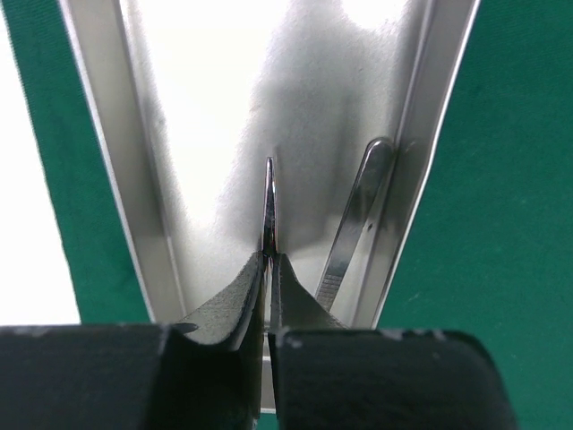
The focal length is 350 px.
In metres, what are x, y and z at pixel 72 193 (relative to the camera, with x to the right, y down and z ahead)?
(-0.082, -0.010, 0.134)

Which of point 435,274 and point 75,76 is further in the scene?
point 435,274

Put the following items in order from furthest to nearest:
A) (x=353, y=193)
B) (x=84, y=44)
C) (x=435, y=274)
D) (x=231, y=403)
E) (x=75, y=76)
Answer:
(x=435, y=274) → (x=353, y=193) → (x=75, y=76) → (x=84, y=44) → (x=231, y=403)

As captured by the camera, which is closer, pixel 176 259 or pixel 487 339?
pixel 176 259

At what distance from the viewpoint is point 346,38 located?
10.1 cm

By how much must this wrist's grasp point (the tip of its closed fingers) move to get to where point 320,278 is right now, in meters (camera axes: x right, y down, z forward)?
(0.021, 0.010, 0.011)

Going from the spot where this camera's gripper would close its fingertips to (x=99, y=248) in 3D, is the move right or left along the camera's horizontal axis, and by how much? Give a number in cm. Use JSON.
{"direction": "left", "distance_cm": 7.5}

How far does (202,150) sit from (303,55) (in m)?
0.05

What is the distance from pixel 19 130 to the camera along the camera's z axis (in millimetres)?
125

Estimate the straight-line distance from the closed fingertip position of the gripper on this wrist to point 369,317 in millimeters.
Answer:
52

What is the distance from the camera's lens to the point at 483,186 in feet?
0.42

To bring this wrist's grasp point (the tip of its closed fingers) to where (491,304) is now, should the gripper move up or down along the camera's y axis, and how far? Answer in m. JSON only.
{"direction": "down", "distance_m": 0.023}

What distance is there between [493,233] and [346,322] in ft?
0.26

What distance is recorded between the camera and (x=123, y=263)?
157mm

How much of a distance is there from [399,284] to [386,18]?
10.9 centimetres

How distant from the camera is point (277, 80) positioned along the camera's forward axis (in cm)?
10.9

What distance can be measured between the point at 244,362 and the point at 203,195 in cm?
8.5

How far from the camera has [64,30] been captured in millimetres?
101

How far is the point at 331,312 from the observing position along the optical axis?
0.17 meters

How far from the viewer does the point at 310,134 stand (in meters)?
0.12

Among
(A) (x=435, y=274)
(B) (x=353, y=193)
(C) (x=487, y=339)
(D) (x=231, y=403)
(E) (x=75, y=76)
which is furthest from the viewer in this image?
(C) (x=487, y=339)

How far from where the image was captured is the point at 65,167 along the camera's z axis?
128 mm

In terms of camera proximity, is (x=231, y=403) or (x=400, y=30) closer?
(x=231, y=403)

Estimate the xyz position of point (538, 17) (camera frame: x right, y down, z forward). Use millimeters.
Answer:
(71, -56, 97)

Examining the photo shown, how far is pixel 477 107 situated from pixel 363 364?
0.11 meters

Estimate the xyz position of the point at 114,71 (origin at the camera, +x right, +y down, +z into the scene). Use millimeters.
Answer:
(-49, -43, 101)
